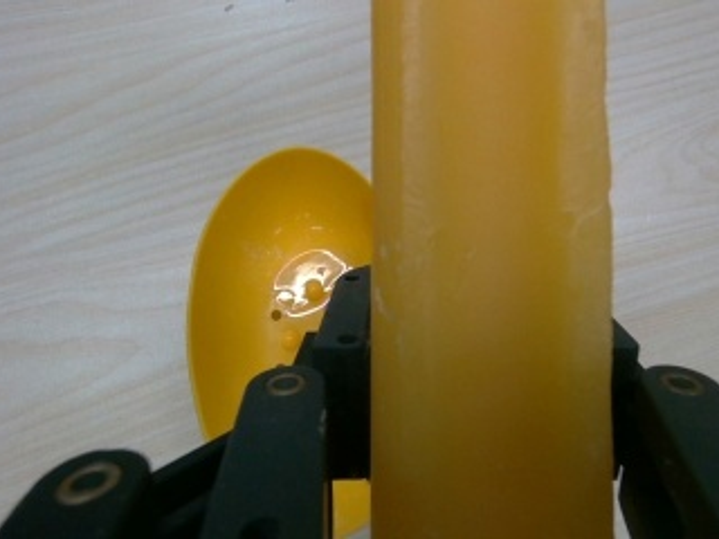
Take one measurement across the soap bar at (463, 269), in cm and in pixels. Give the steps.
True size ≈ 3.3 cm
Opposite edges: (374, 269), (610, 269)
Apparent size = 610 − 374 = 236 px
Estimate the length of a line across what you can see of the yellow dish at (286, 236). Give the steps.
True size ≈ 8.4 cm
Opposite edges: (189, 366), (346, 164)
Apparent size = √((346 − 189)² + (366 − 164)²) = 256 px
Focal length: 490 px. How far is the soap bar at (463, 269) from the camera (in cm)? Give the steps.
Depth = focal length × true size / apparent size = 490 × 3.3 / 236 = 6.9 cm
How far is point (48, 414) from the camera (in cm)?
19.4
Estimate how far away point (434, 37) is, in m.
0.07
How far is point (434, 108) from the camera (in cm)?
6.5
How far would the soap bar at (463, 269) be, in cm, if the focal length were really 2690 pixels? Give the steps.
Depth = focal length × true size / apparent size = 2690 × 3.3 / 236 = 37.6 cm
